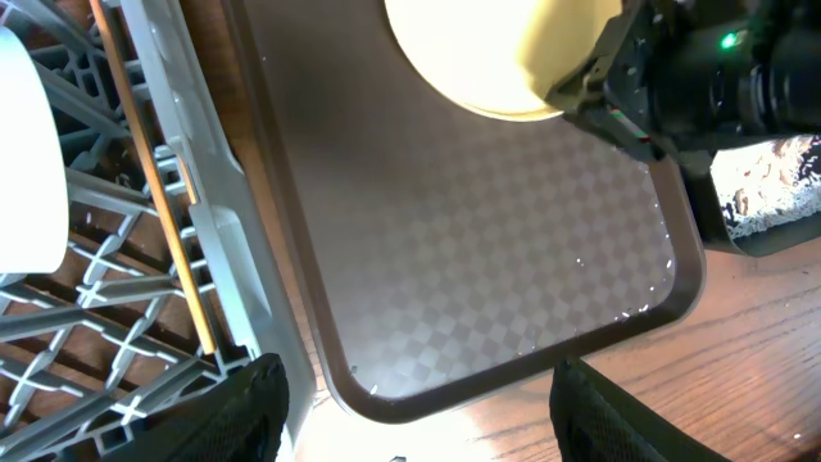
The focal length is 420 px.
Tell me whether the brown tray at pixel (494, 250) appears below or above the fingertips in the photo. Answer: Above.
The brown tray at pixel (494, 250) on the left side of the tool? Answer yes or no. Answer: No.
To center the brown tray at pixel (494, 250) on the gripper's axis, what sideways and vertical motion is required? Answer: Right: 0.060 m and down: 0.075 m.
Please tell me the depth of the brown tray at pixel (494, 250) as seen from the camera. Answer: 0.306 m.
